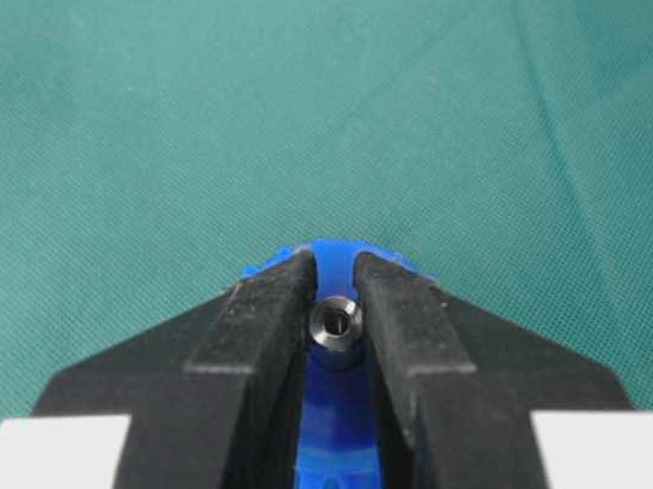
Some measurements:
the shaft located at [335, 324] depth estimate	15.9 cm.
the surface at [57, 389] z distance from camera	8.1 cm.
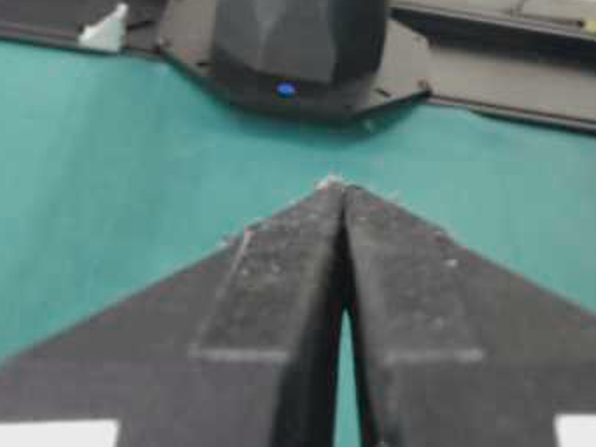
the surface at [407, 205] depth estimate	70.6 cm.
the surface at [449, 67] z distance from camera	88.3 cm.
